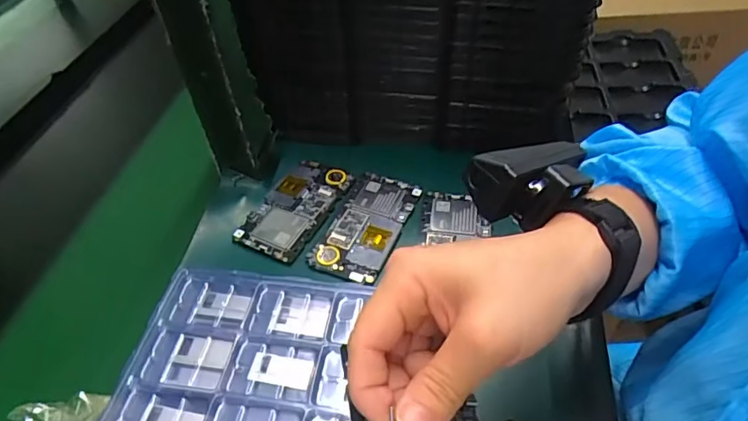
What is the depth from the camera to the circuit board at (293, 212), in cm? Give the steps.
Edges: (335, 167), (266, 255)
Real size across the view ≈ 10.7 cm
Apparent size = √((335 − 266)² + (255 − 167)²) = 112 px
Focal length ≈ 500 px
Distance = focal length × real size / apparent size = 500 × 10.7 / 112 = 47.8 cm
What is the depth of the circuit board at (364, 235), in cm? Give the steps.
Edges: (394, 179), (338, 277)
Real size across the view ≈ 10.5 cm
Apparent size = √((394 − 338)² + (277 − 179)²) = 113 px
Distance = focal length × real size / apparent size = 500 × 10.5 / 113 = 46.5 cm
